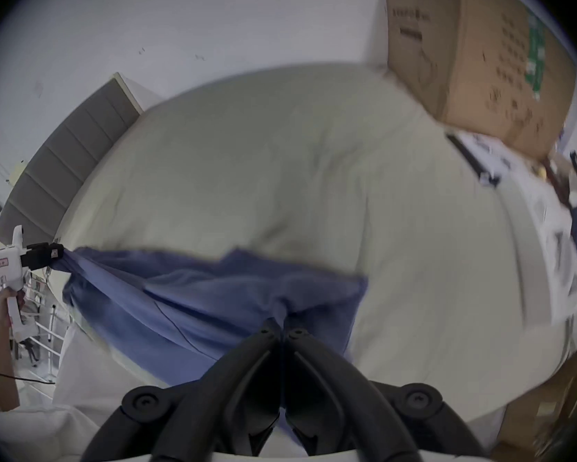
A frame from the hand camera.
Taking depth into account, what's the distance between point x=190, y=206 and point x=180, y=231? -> 5.1 cm
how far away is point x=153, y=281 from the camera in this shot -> 24.1 cm
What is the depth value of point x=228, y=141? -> 40.3 cm
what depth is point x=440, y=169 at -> 27.5 cm
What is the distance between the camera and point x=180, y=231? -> 29.3 cm
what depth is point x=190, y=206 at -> 31.8 cm
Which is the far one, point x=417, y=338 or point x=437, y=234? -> point x=437, y=234
